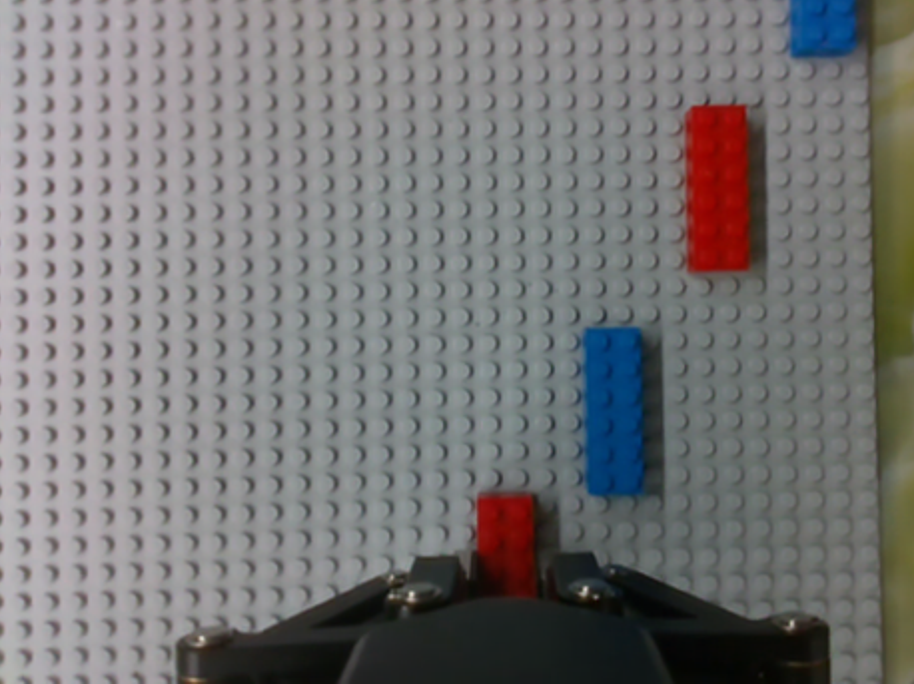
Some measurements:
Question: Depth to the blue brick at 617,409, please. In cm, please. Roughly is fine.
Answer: 26 cm

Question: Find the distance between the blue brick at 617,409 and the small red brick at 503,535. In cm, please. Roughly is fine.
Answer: 5 cm

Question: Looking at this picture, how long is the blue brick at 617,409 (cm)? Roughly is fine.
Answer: 5 cm

